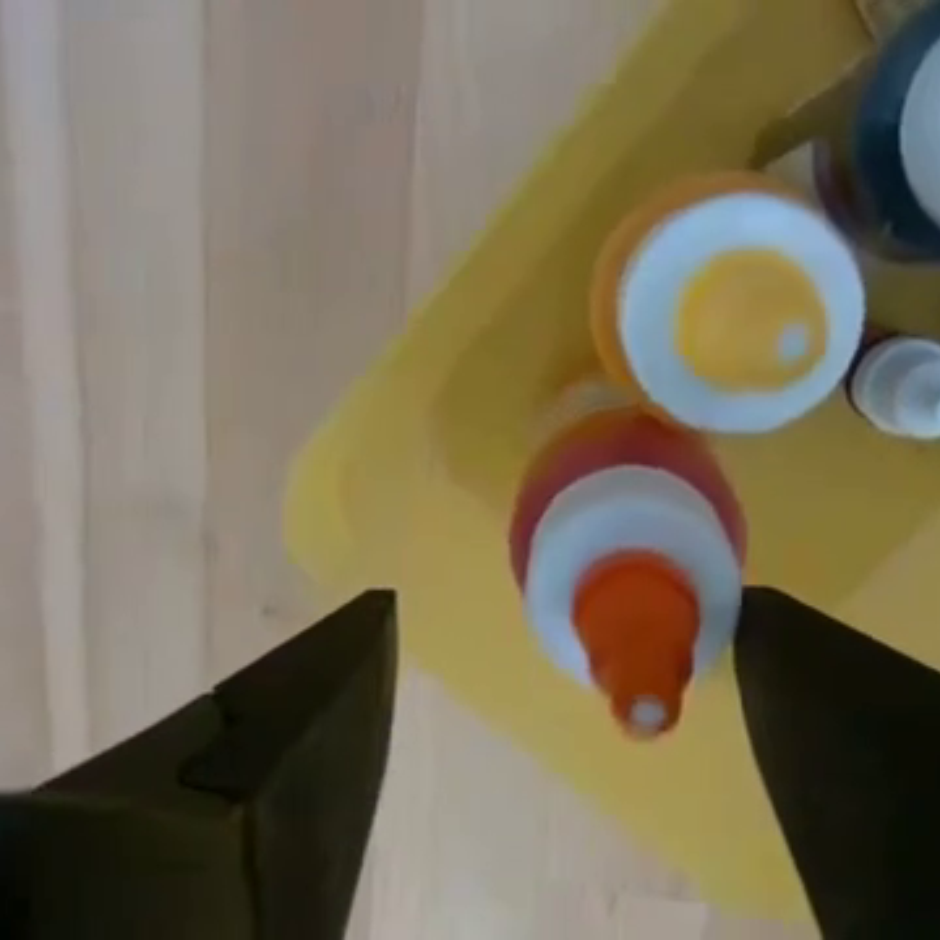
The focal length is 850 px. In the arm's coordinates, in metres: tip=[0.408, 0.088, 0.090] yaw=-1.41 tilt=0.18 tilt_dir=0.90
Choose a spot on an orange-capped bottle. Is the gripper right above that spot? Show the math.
Orange-capped bottle: at (627, 565)
Where the gripper would land: (576, 625)
Error right in the picture: about 0.006 m
Error up in the picture: about 0.010 m
Picture right, in the arm's axes = (cos(yaw), sin(yaw)) = (cos(-1.41), sin(-1.41)) = (0.160, -0.987)
Picture up, in the arm's axes = (-sin(yaw), cos(yaw)) = (0.987, 0.160)
Move = error right * picture right + error up * picture up = 0.006 * (0.160, -0.987) + 0.010 * (0.987, 0.160) = (0.011, -0.004) m
New position = tip + move = (0.408, 0.088) + (0.011, -0.004) = (0.419, 0.084) m
Length of the move = sqrt(0.011^2 + (-0.004)^2) = 0.012 m
Lined up (within 0.02 m)? 0.012 < 0.02, so yes
